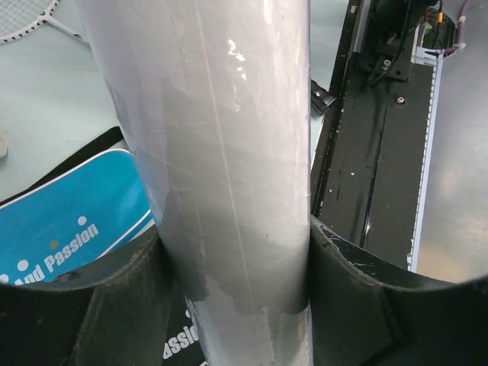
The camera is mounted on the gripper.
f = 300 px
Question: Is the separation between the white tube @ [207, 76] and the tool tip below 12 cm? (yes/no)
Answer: Yes.

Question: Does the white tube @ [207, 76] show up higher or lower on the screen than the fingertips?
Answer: Higher.

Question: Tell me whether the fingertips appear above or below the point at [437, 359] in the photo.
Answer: Above.

